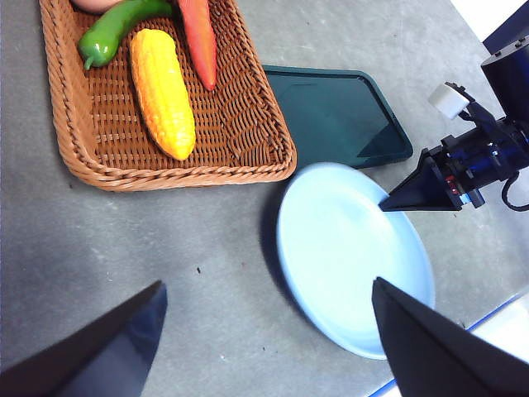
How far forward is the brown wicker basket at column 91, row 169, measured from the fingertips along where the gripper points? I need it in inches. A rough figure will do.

6 in

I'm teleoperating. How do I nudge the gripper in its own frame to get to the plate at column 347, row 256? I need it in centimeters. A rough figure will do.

right 8 cm, down 13 cm and forward 25 cm

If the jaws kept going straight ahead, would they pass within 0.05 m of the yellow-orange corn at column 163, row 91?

nope

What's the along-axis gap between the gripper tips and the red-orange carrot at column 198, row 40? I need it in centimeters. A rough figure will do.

33 cm

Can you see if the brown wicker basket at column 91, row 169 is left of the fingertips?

yep

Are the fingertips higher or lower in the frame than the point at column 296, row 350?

higher

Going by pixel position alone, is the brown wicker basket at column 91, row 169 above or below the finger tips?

above

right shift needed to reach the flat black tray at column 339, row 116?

yep

